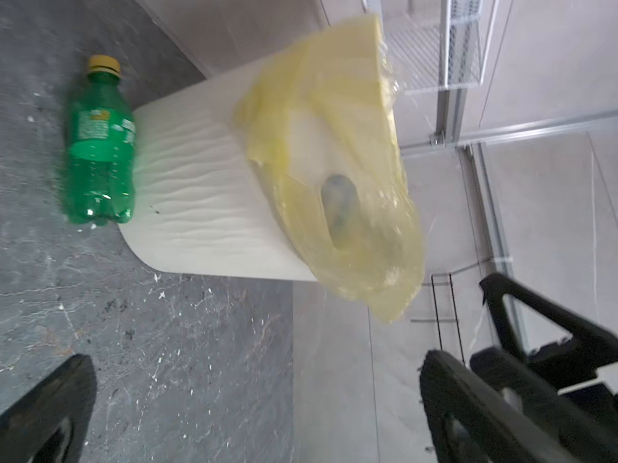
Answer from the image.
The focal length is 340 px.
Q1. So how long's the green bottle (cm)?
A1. 16.6 centimetres.

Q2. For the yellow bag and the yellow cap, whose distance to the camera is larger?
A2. The yellow cap.

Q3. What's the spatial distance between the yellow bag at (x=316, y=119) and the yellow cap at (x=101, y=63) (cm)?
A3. 23.6 centimetres.

